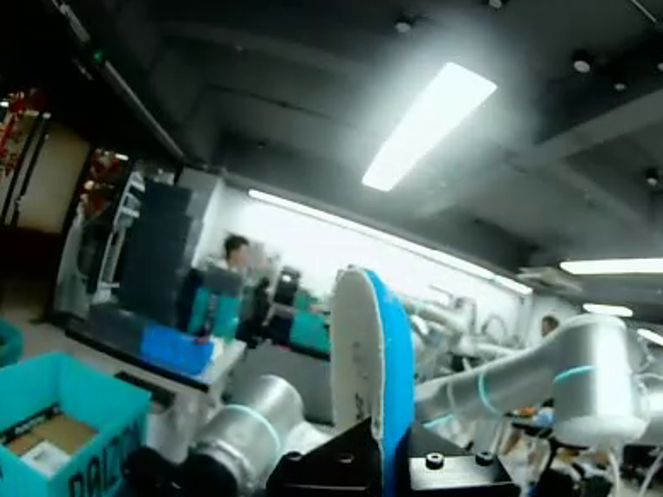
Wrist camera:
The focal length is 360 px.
Between pixel x=573, y=489 and pixel x=292, y=63, which is at greater depth?
pixel x=292, y=63
quick check: pixel x=530, y=182 or pixel x=566, y=123 closer to cam?
pixel x=566, y=123
which is nearer, pixel x=449, y=194 or pixel x=181, y=206
pixel x=181, y=206
What distance is pixel x=251, y=113 from the camera at (metres)? Leave out the unit.
3.86
how far apart pixel x=251, y=113 and pixel x=181, y=206
(in metres) Leave out the unit.
2.33
